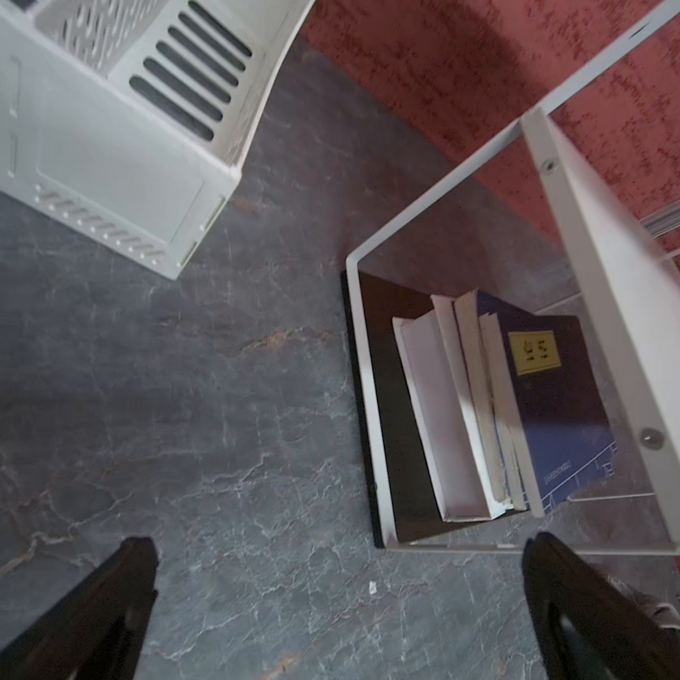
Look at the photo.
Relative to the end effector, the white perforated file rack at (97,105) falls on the left.
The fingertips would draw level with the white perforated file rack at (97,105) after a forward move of 10 centimeters.
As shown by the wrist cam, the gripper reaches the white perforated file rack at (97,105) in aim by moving up.
